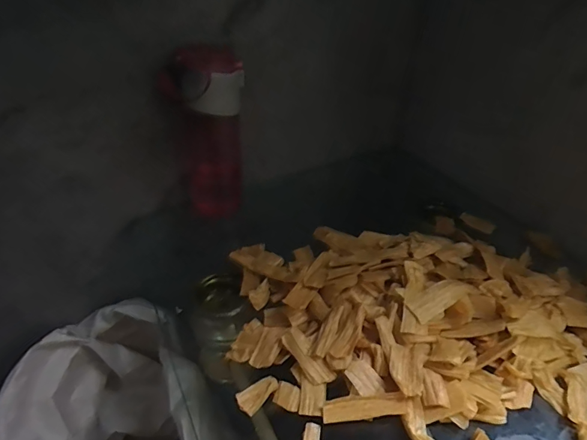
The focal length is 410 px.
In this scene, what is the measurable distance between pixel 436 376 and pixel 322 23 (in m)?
0.483

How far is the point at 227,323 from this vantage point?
0.471m

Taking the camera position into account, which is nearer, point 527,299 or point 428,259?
point 527,299

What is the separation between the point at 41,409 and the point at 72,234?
0.234 metres

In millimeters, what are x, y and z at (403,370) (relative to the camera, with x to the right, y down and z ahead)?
(99, 136, 368)

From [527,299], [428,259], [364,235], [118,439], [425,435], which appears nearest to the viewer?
[425,435]

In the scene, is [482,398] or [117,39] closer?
[482,398]

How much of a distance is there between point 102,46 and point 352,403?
0.460 m

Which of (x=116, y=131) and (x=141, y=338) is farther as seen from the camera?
(x=141, y=338)

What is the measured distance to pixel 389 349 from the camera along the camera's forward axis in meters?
0.384

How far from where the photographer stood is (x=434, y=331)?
0.403 meters

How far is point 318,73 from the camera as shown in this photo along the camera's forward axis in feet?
2.025

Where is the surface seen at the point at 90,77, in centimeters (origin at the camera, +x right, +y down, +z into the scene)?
(-22.8, -16.1, 45.8)

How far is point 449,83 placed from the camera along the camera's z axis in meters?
0.628

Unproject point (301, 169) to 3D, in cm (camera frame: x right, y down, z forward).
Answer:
(1.3, -8.3, 67.1)

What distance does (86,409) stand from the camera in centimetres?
59.8

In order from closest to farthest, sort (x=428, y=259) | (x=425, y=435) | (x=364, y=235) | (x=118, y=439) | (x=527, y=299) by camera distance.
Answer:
(x=425, y=435)
(x=527, y=299)
(x=428, y=259)
(x=364, y=235)
(x=118, y=439)

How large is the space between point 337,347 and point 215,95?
0.301m

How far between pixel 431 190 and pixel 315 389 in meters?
0.400

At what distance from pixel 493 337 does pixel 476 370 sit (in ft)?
0.127

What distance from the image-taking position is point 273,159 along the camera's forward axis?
0.620 meters

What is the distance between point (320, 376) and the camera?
0.383 m

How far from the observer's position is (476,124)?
593 mm
